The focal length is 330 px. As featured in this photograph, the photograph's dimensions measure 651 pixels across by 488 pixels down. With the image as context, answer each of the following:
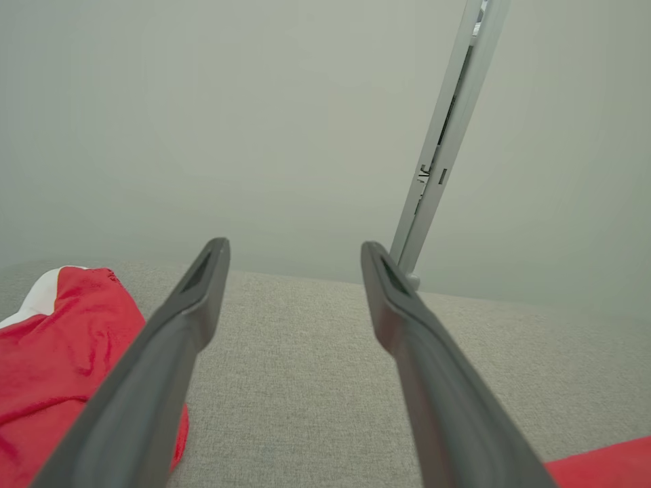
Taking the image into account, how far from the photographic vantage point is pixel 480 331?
1.383ft

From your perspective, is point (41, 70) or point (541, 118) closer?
point (41, 70)

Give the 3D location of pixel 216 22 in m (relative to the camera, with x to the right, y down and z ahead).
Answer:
(-0.188, -0.387, 0.535)

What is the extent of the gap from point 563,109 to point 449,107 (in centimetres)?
23.3

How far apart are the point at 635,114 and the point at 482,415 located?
940mm

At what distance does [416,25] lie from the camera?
1.949 feet

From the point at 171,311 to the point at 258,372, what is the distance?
0.23 m

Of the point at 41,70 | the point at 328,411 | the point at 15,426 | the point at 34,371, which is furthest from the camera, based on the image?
the point at 41,70

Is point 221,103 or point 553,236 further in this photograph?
point 553,236

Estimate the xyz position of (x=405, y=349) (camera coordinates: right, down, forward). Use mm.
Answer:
(17, 23, 77)

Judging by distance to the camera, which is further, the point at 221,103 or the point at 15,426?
the point at 221,103

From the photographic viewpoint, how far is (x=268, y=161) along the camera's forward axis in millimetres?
648

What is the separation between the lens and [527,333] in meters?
0.44

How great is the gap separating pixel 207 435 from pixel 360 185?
565mm

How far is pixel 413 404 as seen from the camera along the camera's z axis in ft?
0.23

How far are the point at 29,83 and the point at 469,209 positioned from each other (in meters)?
0.91

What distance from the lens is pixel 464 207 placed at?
0.76 m

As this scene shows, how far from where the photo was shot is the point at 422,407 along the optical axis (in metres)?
0.07

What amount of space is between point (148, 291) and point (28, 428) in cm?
19.4

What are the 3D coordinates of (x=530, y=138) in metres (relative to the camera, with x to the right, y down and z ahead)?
(0.415, -0.216, 0.711)

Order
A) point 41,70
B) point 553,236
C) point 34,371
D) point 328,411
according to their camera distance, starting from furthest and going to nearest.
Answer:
point 553,236, point 41,70, point 328,411, point 34,371

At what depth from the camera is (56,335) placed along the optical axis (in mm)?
225

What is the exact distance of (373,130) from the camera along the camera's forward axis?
65.9 cm
